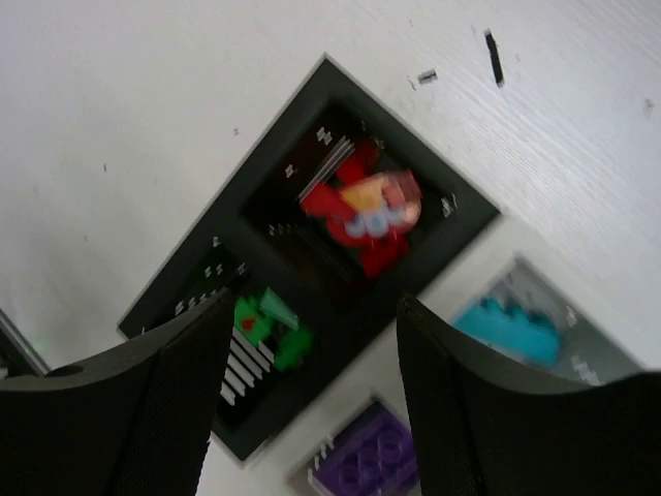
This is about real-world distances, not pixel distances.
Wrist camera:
### How far do you reckon the spot at (74, 370) is from the spot at (563, 250)?
Between the spot at (74, 370) and the spot at (563, 250), the distance is 29.8 cm.

### Which one is more in the foreground, the spot at (603, 421) or the spot at (443, 64)?
In the depth comparison of the spot at (603, 421) and the spot at (443, 64), the closer one is the spot at (603, 421).

### Tell me the distance between the camera and the spot at (495, 435).
The picture puts the spot at (495, 435) at a depth of 6.1 cm.

### Which is nearest the camera out of the spot at (240, 146) and the spot at (563, 250)?
Of the spot at (240, 146) and the spot at (563, 250), the one in front from the camera's view is the spot at (563, 250).

### camera to the spot at (74, 370) distance pls
The camera sees the spot at (74, 370) at a depth of 7.6 cm.

### How far do you reckon the spot at (495, 435) is from the spot at (443, 64)?
From the spot at (495, 435) to the spot at (443, 64) it is 29.1 cm.

### How far is the spot at (510, 22) from me, looking through this camera?
Seen from the camera, the spot at (510, 22) lies at a depth of 27.9 cm.

